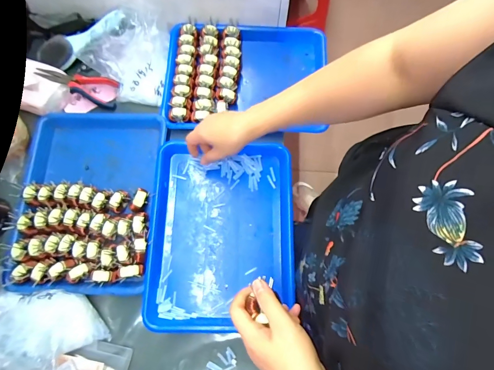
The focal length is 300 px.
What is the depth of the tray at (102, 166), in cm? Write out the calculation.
Opposite edges: (86, 113), (86, 294)
Actual span ≈ 32.9 cm
Span in the image = 294 − 113 = 181 px
Distance = focal length × actual span ÷ span in the image = 300 × 32.9 ÷ 181 = 54.5 cm
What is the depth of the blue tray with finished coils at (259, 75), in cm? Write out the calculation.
Opposite edges: (167, 58), (327, 62)
Actual span ≈ 33.8 cm
Span in the image = √((327 − 167)² + (62 − 58)²) = 160 px
Distance = focal length × actual span ÷ span in the image = 300 × 33.8 ÷ 160 = 63.4 cm
